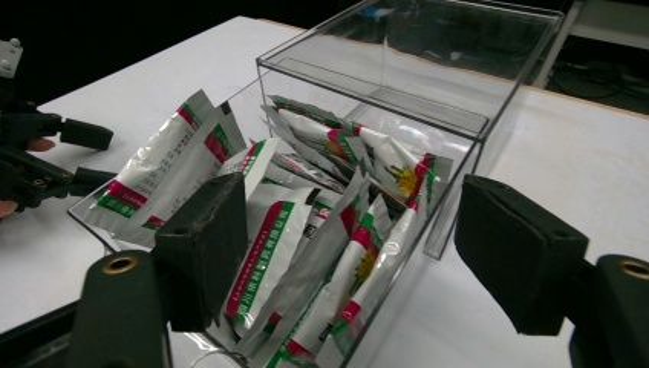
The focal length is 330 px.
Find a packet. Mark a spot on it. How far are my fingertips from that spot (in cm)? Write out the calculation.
Where the fingertips would meet: at (350, 203), depth ≈ 11.2 cm
Packet: at (277, 206), depth ≈ 16.3 cm
Forward = object depth - fingertip depth = 16.3 - 11.2 = 5.1 cm
Right of the fingertips ≈ -3.1 cm
Down from the fingertips ≈ 0.4 cm
Distance = √(forward² + right² + down²) = √(5.1² + (-3.1)² + 0.4²) = 6.0 cm
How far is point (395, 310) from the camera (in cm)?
21.3
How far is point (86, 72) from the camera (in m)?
0.97
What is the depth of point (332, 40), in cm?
28.0
